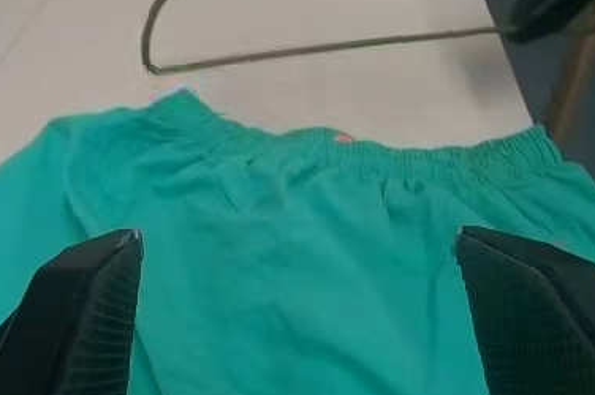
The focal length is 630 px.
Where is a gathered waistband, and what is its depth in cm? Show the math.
Location: (500, 160)
Endpoints: (153, 120), (561, 162)
Size in the image = √((561 − 153)² + (162 − 120)²) = 410 px
Real size ≈ 22.5 cm
Distance = focal length × real size ÷ size in the image = 630 × 22.5 ÷ 410 = 34.6 cm
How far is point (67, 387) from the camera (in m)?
0.066
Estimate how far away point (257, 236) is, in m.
0.307
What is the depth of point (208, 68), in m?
0.453
